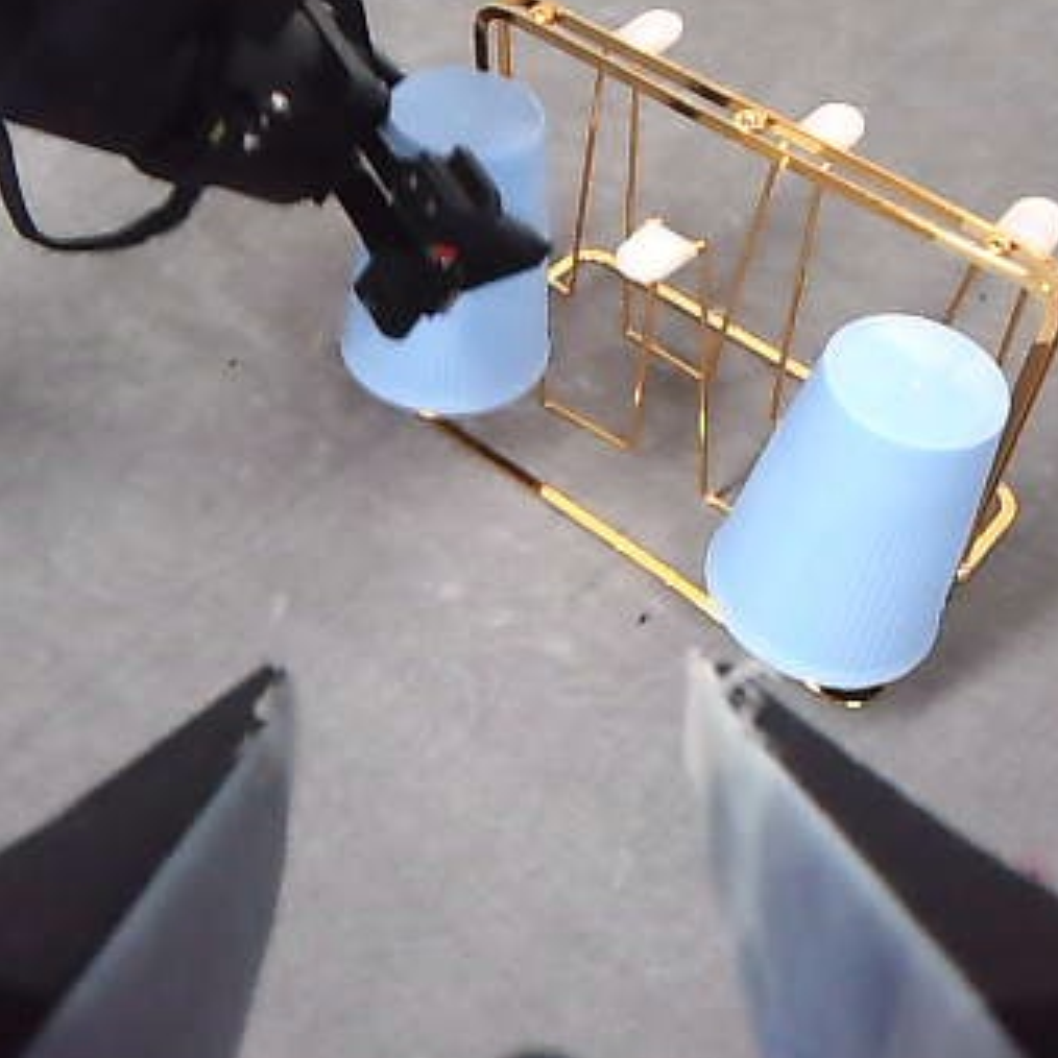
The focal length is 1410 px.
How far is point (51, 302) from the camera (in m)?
0.632
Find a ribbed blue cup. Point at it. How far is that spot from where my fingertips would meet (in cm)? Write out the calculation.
Where the fingertips would meet: pixel (518, 699), depth ≈ 13.4 cm
Ribbed blue cup: pixel (831, 558), depth ≈ 43.7 cm
Forward = object depth − fingertip depth = 43.7 − 13.4 = 30.3 cm
Right of the fingertips ≈ 9.7 cm
Down from the fingertips ≈ 1.5 cm
Straight-line distance = √(forward² + right² + down²) = √(30.3² + 9.7² + 1.5²) = 31.9 cm
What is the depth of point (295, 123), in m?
0.405
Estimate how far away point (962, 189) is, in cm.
68.8
